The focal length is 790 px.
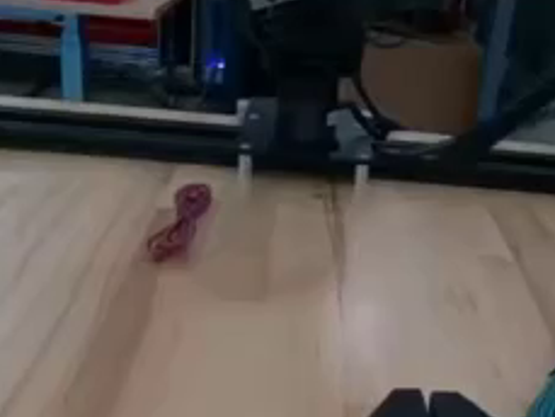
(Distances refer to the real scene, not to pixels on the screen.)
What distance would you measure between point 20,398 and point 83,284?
0.127 meters

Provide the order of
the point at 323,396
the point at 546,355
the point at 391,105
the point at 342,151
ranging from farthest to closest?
the point at 391,105, the point at 342,151, the point at 546,355, the point at 323,396

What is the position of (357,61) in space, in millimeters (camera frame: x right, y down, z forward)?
(74, -130, 718)

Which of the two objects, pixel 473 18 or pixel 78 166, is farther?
pixel 473 18

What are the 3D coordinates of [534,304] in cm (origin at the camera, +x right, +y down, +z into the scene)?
(17.7, 6.5, 52.0)

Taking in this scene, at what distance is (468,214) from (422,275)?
15.0 cm

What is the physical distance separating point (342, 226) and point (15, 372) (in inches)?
11.77

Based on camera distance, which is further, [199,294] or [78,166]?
[78,166]

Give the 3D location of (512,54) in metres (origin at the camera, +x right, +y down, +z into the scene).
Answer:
(0.829, -0.538, 2.747)

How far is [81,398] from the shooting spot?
388 millimetres

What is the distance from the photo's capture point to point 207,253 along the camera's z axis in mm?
562

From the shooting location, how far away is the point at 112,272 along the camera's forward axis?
0.522 metres

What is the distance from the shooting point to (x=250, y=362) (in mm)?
428

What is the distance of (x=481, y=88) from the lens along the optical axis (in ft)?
7.886

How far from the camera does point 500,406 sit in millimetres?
403

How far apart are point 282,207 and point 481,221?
17.0 cm

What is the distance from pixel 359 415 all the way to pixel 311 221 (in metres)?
0.262

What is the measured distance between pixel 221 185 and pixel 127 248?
156mm

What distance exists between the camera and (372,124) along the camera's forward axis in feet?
2.577

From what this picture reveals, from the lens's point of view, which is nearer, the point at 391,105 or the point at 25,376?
the point at 25,376

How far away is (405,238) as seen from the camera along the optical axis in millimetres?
614

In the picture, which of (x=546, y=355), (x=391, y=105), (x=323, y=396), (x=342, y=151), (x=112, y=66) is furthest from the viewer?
(x=112, y=66)

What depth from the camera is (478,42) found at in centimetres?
242.6
